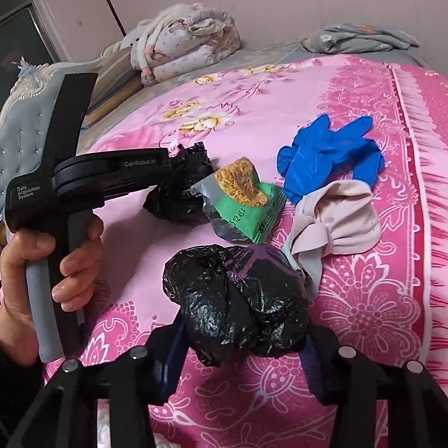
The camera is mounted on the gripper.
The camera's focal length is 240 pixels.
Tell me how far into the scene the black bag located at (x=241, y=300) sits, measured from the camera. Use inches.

3.8 inches

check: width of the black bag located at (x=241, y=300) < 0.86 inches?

Nope

